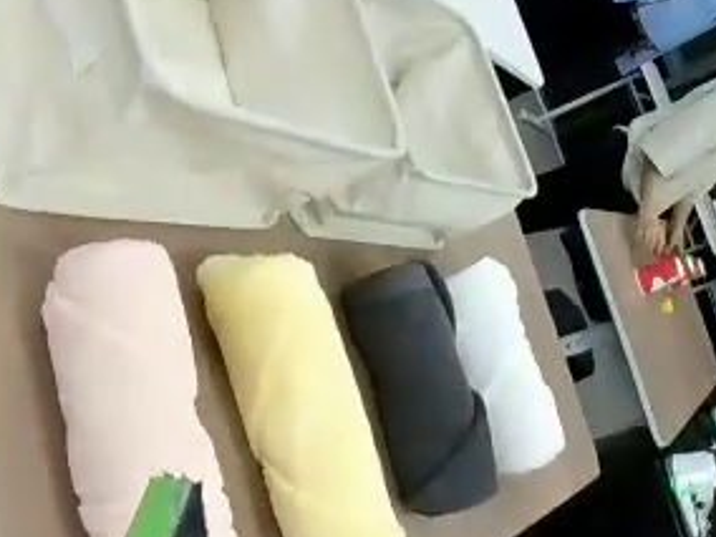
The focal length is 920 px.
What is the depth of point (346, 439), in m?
0.57
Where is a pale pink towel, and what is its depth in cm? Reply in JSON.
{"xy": [112, 306], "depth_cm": 44.3}
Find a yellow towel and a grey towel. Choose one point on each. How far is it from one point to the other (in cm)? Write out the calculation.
Yellow towel: at (296, 394), depth ≈ 56.4 cm
Grey towel: at (397, 311), depth ≈ 72.9 cm
Offset across the image ≈ 6.7 cm
Depth offset = 72.9 - 56.4 = 16.5 cm
Total distance = √(offset across the image² + depth offset²) = √(6.7² + 16.5²) = 17.8 cm
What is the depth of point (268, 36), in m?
0.71
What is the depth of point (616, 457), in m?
2.05
